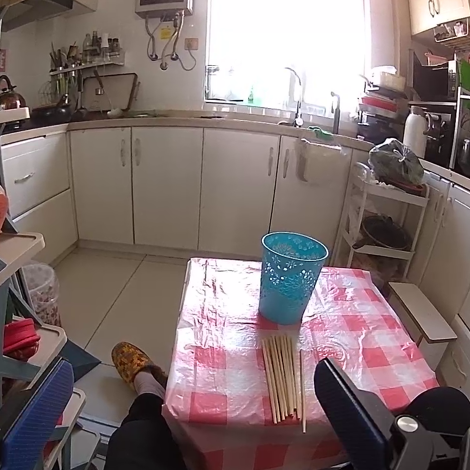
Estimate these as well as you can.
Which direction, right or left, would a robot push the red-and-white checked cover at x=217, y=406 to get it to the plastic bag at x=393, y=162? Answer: Right
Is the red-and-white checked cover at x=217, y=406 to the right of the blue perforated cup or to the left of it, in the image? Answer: Left
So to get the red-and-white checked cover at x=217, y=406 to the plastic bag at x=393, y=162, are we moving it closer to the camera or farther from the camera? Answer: Farther
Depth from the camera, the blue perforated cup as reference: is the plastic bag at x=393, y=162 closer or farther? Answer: Farther
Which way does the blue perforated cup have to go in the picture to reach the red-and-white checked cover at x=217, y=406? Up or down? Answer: Down
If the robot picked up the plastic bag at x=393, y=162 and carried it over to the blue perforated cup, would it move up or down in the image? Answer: Down
